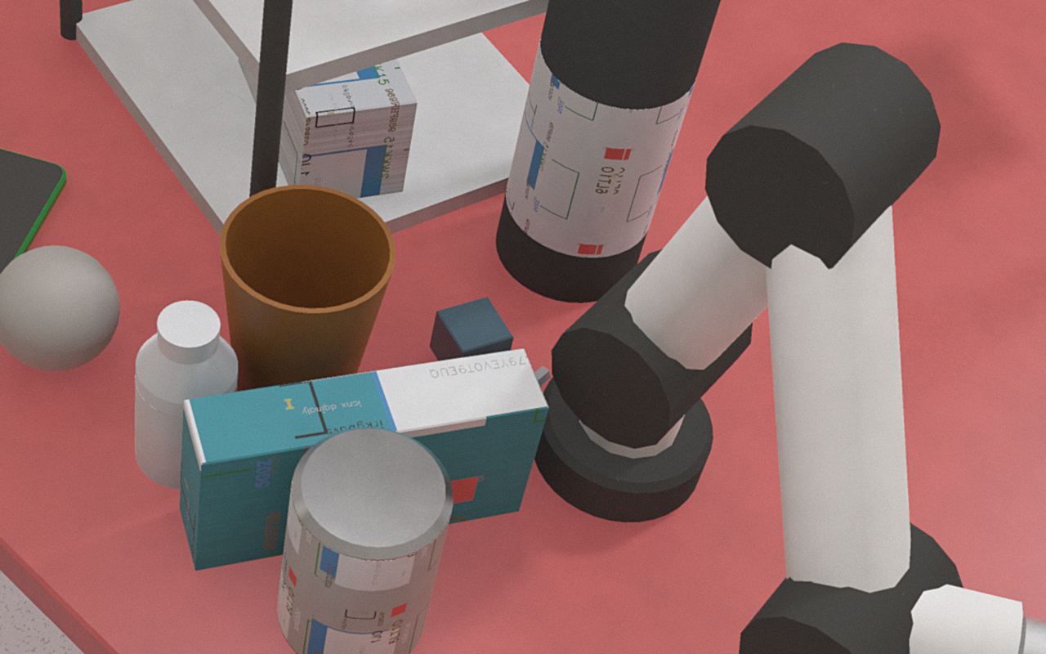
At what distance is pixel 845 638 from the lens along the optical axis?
757 mm

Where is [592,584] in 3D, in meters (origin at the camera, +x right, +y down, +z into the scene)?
(0.036, 0.134, 0.924)

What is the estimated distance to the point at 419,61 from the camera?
1.153 metres

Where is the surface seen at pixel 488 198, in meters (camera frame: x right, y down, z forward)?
(-0.022, -0.080, 1.099)

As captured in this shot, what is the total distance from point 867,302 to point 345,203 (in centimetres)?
29.4

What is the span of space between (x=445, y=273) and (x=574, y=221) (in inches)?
3.68

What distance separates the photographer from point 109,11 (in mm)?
1134

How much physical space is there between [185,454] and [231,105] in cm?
30.7

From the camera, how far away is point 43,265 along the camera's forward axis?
3.006 ft

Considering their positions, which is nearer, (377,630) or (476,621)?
(377,630)

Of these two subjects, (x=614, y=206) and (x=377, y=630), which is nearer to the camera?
(x=377, y=630)

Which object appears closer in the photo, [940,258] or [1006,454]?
[1006,454]

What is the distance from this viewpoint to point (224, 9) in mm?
934

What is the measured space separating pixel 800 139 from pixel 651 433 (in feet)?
0.703

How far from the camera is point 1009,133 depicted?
1.228m

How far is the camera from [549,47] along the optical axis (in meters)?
0.942

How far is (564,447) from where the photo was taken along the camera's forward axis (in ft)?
3.070
